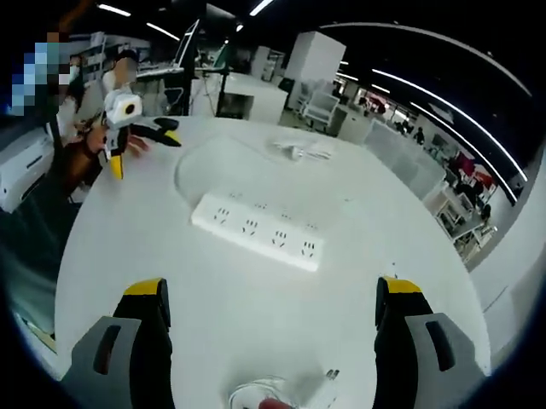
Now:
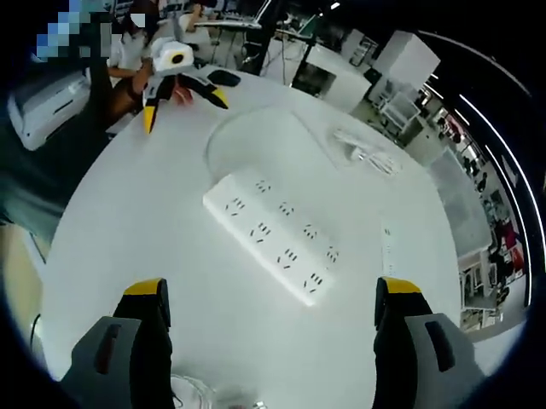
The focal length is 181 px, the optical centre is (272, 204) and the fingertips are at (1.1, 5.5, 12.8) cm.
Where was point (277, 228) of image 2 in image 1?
[261, 219]
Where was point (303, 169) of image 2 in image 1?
[259, 177]
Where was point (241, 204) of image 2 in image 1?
[225, 212]
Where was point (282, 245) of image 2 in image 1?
[271, 230]
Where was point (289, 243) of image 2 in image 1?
[275, 226]
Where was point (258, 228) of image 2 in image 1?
[247, 224]
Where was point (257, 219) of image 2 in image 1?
[243, 218]
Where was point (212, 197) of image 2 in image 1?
[199, 213]
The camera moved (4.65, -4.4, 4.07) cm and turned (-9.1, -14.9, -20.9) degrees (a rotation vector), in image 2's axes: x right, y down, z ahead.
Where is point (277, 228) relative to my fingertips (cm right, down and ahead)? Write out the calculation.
Match in image 1: (261, 219)
Lens distortion: small
Without the rotation = (261, 219) rotated by (9.1, 14.9, 20.9) degrees = (308, 194)
Shift in y = 194 - 228 = -34 px
Pixels from centre = 194 - 204 = -10 px
Depth = (focal length * move down - pixels from centre * move ahead) / shift = (181 * (-4.4) - (-10) * 4.07) / (-34) = (-796.4 - (-40.7)) / (-34) = -755.7 / (-34) = 22.2 cm
Right of the camera ~ 0.7 cm
Down from the camera ~ 3.1 cm
From the fingertips = (right, down, depth) - fingertips = (0.7, 3.1, 22.2) - (1.1, 5.5, 12.8) = (-0.4, -2.4, 9.4) cm
Would closing now pinch that exact spot? no
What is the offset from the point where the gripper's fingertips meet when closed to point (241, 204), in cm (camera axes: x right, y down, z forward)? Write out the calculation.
Match in image 1: (225, 212)
Lens distortion: small
Without the rotation = (225, 212) rotated by (9.1, 14.9, 20.9) degrees = (277, 175)
Shift in x = 277 - 241 = 36 px
Pixels from centre = 277 - 272 = 5 px
Depth = (focal length * move right - pixels from centre * move ahead) / shift = (181 * 4.65 - 5 * 4.07) / 36 = (841.65 - 20.35) / 36 = 821.3 / 36 = 22.8 cm
Right of the camera = (x - centre x) * depth / focal length = (241 - 272) * 22.8 / 181 = -3.9 cm
Down from the camera = (y - centre y) * depth / focal length = (204 - 204) * 22.8 / 181 = 0.0 cm
From the fingertips = (right, down, depth) - fingertips = (-3.9, 0.0, 22.8) - (1.1, 5.5, 12.8) = (-5.0, -5.5, 10.0) cm
Would closing now pinch that exact spot? no
